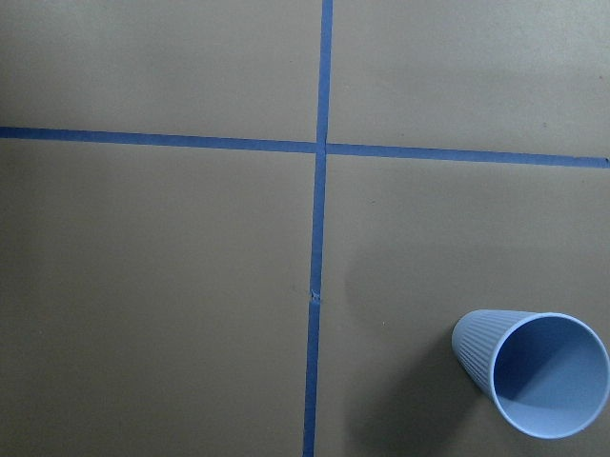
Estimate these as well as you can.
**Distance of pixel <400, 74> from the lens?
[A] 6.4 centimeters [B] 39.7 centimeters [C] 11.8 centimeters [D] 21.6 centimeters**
[B]

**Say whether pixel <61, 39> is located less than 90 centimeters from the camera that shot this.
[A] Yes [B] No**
[A]

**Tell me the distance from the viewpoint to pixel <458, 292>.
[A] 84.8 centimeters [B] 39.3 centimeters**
[B]

